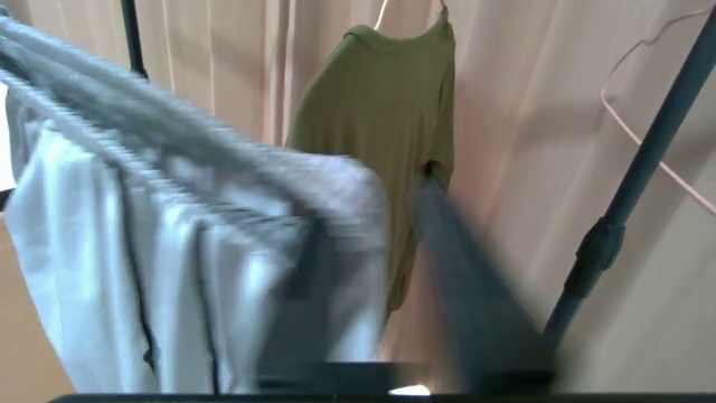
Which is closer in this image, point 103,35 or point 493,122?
point 493,122

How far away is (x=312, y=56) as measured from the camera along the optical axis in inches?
26.56

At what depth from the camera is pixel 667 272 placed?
1.957 feet

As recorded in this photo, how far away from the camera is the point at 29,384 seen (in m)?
0.963

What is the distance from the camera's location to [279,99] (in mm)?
747

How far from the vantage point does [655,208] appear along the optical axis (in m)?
0.559

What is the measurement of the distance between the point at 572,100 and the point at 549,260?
293 mm

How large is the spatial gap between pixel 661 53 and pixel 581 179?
199 millimetres

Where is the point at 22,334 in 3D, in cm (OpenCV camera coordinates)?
(-102.1, 39.7, 108.4)

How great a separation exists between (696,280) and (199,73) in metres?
1.010

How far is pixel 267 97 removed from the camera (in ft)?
2.479

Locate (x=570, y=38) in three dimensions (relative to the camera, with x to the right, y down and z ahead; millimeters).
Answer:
(297, -231, 503)

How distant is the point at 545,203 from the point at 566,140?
0.115m

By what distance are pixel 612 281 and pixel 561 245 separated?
0.350 ft

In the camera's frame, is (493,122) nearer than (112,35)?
Yes

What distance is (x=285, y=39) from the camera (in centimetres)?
67.8

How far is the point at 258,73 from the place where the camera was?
0.734 metres

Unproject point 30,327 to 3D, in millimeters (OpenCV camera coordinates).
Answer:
(-1017, 384, 1105)

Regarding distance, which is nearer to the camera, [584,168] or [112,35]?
[584,168]

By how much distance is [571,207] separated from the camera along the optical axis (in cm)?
61.1

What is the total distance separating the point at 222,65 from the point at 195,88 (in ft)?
0.368
